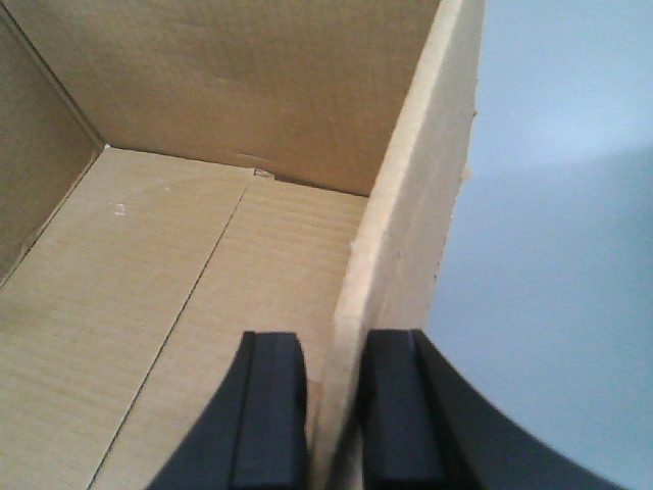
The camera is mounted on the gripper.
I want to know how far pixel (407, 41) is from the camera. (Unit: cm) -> approx. 22.9 centimetres
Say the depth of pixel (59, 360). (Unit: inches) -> approx. 12.2 inches
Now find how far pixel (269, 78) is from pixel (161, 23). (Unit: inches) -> approx. 2.5 inches
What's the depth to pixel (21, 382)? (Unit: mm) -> approx. 307 millimetres
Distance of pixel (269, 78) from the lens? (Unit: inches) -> approx. 11.2 inches
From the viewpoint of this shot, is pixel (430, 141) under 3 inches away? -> no
